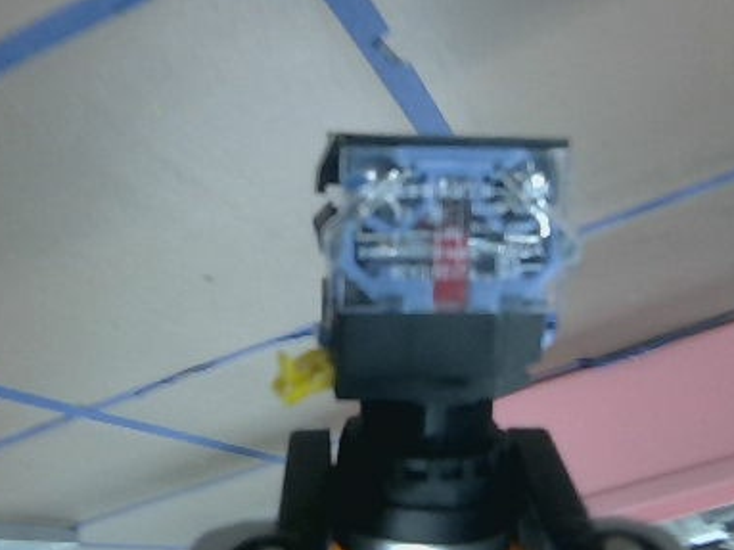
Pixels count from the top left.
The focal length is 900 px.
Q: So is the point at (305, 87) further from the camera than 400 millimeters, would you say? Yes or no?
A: no
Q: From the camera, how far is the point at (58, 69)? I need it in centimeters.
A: Around 22.3 centimeters.
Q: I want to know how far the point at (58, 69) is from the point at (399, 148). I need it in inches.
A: It's about 5.3 inches.
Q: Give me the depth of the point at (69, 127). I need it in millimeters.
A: Roughly 246 millimeters.
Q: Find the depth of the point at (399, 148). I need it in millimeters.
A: Somewhere near 123 millimeters.
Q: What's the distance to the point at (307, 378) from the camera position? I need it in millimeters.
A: That's 138 millimeters.
